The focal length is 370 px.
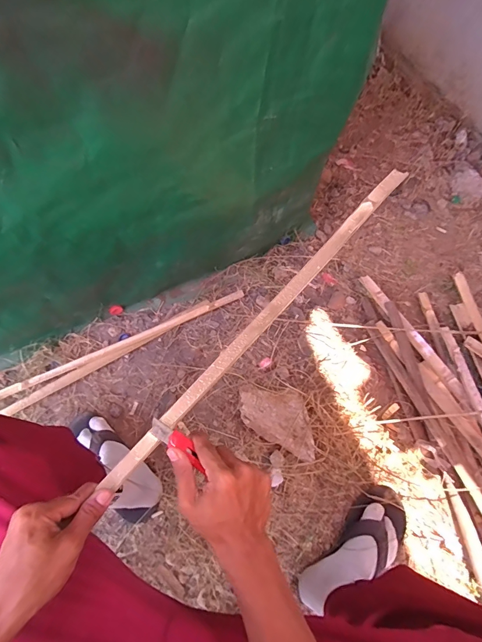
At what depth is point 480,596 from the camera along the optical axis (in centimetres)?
68.4

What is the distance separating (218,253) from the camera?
34.47 inches

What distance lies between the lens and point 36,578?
1.062ft

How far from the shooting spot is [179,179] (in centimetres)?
59.5

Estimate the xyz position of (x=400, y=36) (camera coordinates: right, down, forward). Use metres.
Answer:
(0.633, -1.129, 1.449)

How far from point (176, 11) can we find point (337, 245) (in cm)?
34.8

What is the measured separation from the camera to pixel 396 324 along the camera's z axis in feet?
2.995

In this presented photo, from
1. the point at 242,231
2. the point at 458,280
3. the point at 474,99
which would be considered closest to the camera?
the point at 242,231

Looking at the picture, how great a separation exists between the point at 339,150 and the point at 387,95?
0.305m

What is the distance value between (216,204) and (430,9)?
53.10 inches

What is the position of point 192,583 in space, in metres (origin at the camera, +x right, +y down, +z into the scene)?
(-0.094, 0.507, 0.705)

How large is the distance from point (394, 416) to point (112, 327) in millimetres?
710

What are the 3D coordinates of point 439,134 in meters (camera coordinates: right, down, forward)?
(0.694, -0.653, 1.276)

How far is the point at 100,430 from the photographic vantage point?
0.789 m

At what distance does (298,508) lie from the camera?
30.17 inches

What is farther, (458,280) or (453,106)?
(453,106)

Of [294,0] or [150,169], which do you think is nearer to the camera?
[294,0]

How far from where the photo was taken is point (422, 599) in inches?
20.29

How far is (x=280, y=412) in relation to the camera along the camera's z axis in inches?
31.98

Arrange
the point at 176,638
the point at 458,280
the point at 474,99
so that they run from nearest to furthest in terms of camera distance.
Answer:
the point at 176,638
the point at 458,280
the point at 474,99

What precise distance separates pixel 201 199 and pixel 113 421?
1.774 feet

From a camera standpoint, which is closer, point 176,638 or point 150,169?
point 176,638

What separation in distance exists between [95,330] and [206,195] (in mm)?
463
